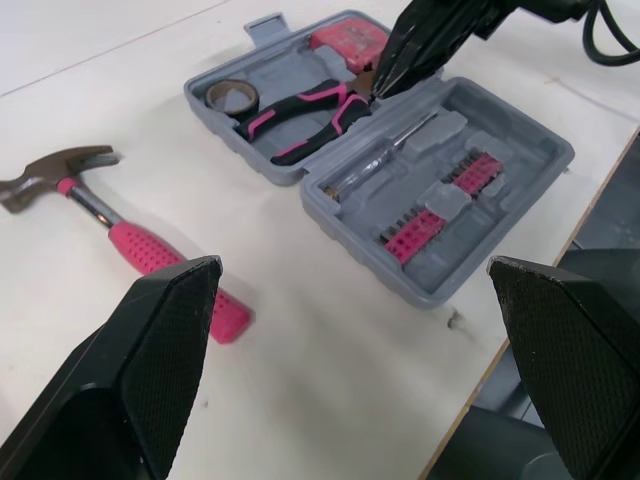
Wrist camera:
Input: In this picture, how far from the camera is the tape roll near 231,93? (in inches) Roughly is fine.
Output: 12 in
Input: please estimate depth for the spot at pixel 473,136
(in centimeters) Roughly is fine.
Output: 31 cm
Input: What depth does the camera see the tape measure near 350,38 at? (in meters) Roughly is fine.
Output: 0.36 m
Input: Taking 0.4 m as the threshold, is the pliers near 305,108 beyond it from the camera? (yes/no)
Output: No
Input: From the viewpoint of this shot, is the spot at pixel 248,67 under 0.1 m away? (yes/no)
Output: No
